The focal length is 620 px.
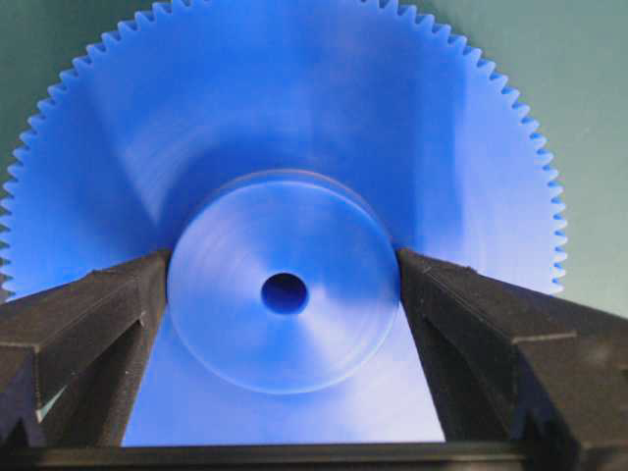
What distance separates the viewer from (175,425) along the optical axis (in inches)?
7.61

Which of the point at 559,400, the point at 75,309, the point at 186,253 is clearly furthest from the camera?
the point at 186,253

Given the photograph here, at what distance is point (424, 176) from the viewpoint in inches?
6.78

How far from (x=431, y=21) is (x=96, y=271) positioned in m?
0.103

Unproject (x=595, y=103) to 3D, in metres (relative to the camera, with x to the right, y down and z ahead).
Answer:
(0.083, -0.036, 0.177)

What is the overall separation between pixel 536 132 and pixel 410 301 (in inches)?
2.52

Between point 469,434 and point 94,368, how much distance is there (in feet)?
0.262

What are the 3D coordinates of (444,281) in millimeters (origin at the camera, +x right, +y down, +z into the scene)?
(29, 10, 127)

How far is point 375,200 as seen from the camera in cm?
17.4

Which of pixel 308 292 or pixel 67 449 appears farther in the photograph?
pixel 308 292

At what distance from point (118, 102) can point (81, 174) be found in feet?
0.073

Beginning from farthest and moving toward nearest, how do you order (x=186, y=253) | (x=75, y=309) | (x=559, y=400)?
(x=186, y=253) > (x=75, y=309) > (x=559, y=400)

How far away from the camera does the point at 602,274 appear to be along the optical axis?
7.73 inches

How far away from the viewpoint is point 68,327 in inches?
4.21

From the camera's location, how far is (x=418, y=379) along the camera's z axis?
0.188m

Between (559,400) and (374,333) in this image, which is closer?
(559,400)

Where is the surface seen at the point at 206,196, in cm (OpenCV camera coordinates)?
(-2.6, -0.9, 17.0)

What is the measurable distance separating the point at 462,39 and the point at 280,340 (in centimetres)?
9.3

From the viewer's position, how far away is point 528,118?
171 millimetres

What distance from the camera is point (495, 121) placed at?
16.8cm

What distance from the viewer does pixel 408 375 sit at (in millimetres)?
188

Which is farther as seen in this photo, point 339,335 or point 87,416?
point 339,335

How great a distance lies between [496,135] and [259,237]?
0.229ft
